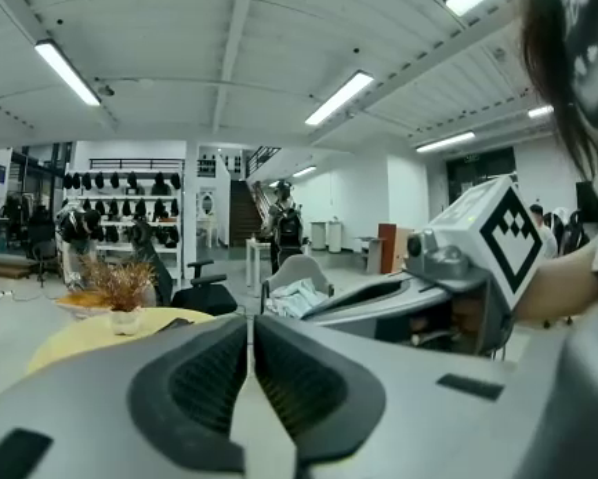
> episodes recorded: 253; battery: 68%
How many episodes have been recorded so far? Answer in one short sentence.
253 episodes have been recorded.
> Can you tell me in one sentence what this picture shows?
A wide-angle view past a gripper shows a bright white indoor workspace with a yellow round table holding a dried plant, some chairs, shelves of dark items, a staircase and several people.
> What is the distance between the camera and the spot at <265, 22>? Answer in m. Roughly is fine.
1.3
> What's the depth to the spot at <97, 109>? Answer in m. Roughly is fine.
1.8
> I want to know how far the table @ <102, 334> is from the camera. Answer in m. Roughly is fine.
0.4
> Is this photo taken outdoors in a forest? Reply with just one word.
No
